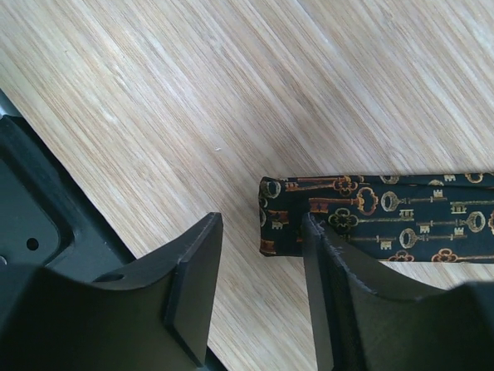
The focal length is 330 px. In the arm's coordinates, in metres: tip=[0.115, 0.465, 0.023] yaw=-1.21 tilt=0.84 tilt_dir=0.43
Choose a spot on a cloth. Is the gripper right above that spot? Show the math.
Cloth: at (471, 218)
Where the gripper would land: (261, 223)
Offset right in the picture ~ 0.094 m
Offset up in the picture ~ 0.003 m
Picture right, in the arm's axes = (cos(yaw), sin(yaw)) = (cos(-1.21), sin(-1.21)) = (0.353, -0.936)
Picture up, in the arm's axes = (-sin(yaw), cos(yaw)) = (0.936, 0.353)
Move = offset right * picture right + offset up * picture up = 0.094 * (0.353, -0.936) + 0.003 * (0.936, 0.353) = (0.036, -0.087) m
Target = tip + move = (0.115, 0.465) + (0.036, -0.087) = (0.151, 0.378) m
Length of the move = sqrt(0.036**2 + (-0.087)**2) = 0.094 m
Lined up (within 0.02 m)? 0.094 >= 0.02, so no
